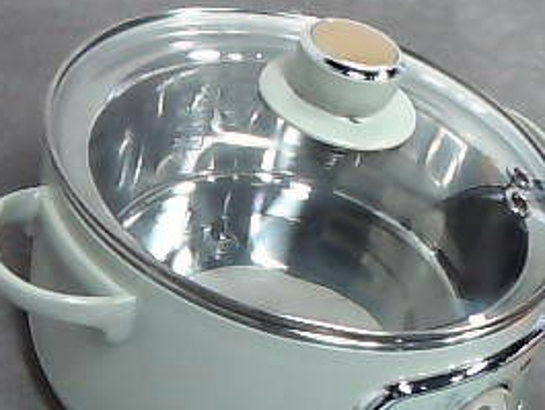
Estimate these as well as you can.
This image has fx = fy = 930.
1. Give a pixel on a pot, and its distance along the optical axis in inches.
(231, 378), 14.3 in
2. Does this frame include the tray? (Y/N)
N.
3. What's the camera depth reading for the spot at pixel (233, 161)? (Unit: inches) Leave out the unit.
20.5
